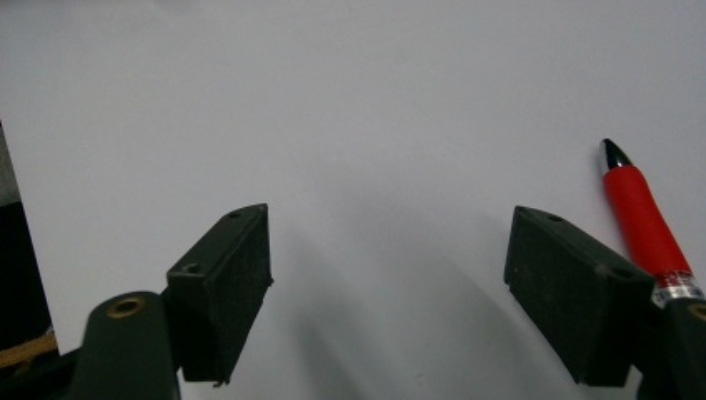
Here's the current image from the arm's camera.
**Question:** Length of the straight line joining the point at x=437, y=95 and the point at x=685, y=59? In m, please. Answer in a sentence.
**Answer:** The straight-line distance between the point at x=437, y=95 and the point at x=685, y=59 is 0.108 metres.

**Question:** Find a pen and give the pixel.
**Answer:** x=641, y=220

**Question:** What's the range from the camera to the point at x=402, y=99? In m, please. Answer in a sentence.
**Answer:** The point at x=402, y=99 sits 0.166 metres from the camera.

